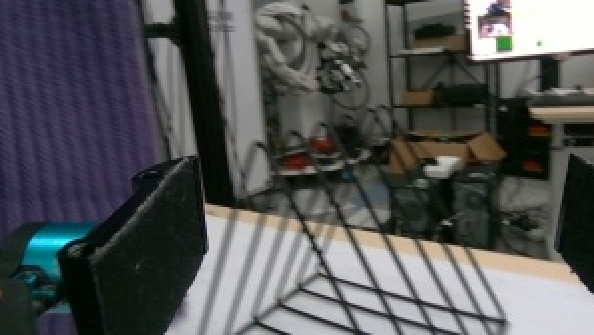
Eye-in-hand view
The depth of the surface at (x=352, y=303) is 15.5 in.
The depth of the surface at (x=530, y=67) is 109.6 in.
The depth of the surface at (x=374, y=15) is 134.3 in.
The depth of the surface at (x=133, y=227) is 2.8 in.
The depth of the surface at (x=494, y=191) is 67.8 in.
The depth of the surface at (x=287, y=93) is 121.5 in.
